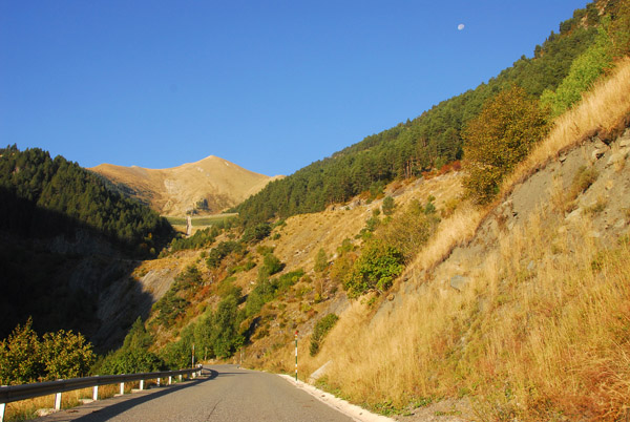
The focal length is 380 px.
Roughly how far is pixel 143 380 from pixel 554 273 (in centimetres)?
1464

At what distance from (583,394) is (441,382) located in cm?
338

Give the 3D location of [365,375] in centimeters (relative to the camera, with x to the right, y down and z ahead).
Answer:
(139, 450, 1051)

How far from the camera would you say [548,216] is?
10484mm

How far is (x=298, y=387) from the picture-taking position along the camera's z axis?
16328 millimetres

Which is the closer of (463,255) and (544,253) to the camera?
(544,253)

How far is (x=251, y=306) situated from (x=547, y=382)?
59.5 metres

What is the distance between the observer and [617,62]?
13.7m

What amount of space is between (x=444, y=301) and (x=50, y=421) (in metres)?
9.61

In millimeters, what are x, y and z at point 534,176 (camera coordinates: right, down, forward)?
(7281, -1129, 12711)

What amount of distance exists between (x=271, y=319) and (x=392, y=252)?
123 feet

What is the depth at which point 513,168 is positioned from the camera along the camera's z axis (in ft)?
50.1

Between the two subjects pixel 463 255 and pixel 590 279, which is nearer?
pixel 590 279

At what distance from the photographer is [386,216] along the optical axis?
2427 inches

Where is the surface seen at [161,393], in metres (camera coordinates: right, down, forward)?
(-5.29, 6.26, 13.20)

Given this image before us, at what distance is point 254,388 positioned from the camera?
14922 millimetres

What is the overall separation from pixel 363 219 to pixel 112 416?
213ft

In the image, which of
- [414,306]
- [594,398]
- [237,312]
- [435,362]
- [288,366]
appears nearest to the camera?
[594,398]

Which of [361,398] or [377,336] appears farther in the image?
[377,336]

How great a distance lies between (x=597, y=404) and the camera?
4184 millimetres

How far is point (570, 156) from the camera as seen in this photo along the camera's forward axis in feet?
37.1

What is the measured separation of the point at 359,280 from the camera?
2322 cm

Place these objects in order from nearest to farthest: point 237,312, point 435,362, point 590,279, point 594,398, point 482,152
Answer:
point 594,398 → point 590,279 → point 435,362 → point 482,152 → point 237,312
